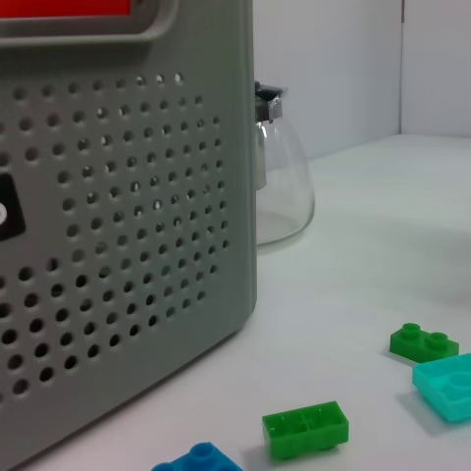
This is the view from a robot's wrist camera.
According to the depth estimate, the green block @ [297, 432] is 9.1 inches from the camera.
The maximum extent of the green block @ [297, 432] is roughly 1.3 inches.
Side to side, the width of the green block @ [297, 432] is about 0.7 inches.
